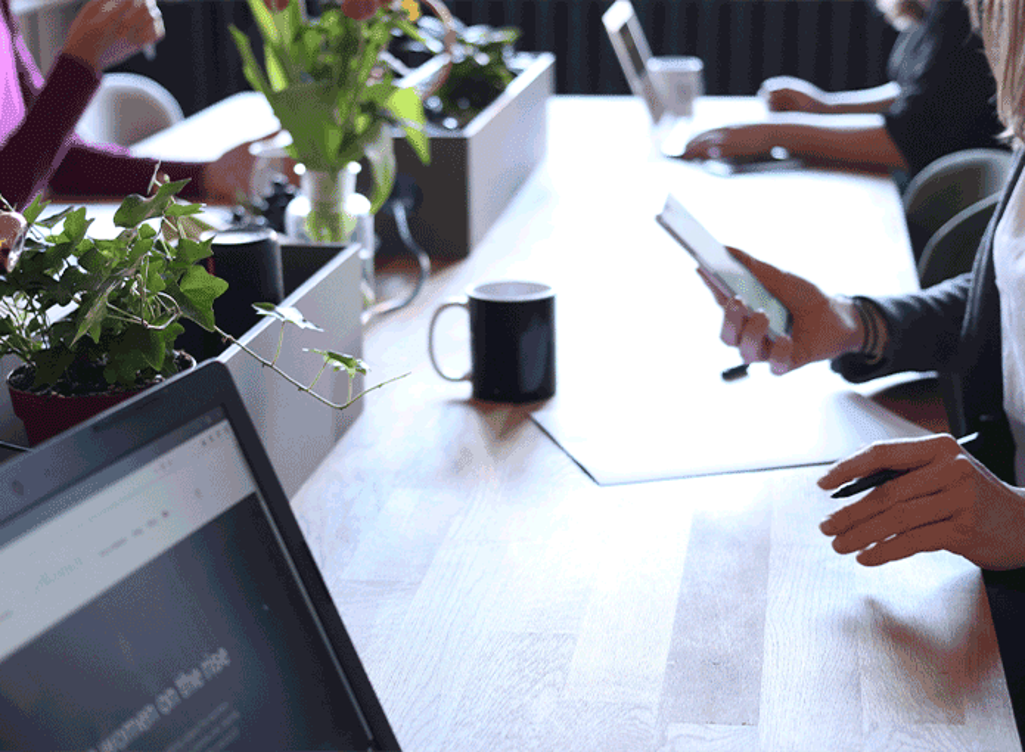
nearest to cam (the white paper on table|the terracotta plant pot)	the terracotta plant pot
